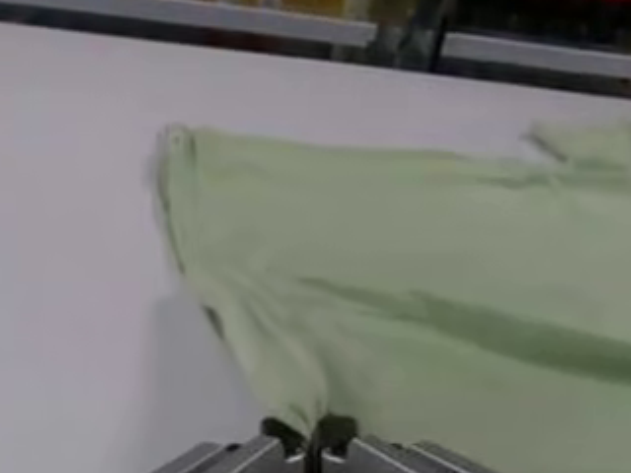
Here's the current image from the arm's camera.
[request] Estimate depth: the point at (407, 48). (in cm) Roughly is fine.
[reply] Approx. 110 cm.
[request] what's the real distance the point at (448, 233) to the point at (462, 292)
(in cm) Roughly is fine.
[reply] Approx. 6 cm.
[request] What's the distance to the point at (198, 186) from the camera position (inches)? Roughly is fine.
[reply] Approx. 16 in.
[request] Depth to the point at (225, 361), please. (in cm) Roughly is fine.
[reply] Approx. 28 cm.
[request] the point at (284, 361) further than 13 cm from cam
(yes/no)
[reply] Yes.
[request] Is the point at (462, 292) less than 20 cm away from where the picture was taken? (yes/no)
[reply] No.
